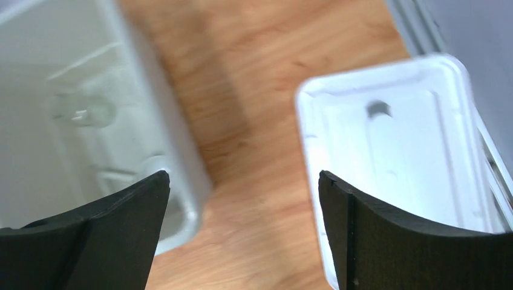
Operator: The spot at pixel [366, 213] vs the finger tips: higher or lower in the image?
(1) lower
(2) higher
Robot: (1) lower
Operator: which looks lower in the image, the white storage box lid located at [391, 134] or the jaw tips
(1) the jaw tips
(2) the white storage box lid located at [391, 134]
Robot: (1) the jaw tips
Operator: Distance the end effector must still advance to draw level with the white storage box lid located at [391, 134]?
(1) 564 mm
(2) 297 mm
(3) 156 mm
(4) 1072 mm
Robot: (3) 156 mm
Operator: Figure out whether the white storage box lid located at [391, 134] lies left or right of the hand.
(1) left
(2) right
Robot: (2) right
